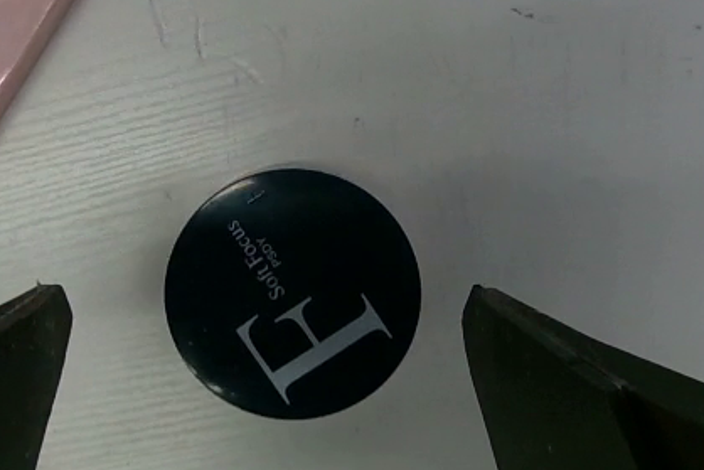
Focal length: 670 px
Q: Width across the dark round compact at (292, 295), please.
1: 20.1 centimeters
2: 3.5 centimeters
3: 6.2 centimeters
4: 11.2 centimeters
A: 3
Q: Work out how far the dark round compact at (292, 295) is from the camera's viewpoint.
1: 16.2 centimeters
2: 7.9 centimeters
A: 1
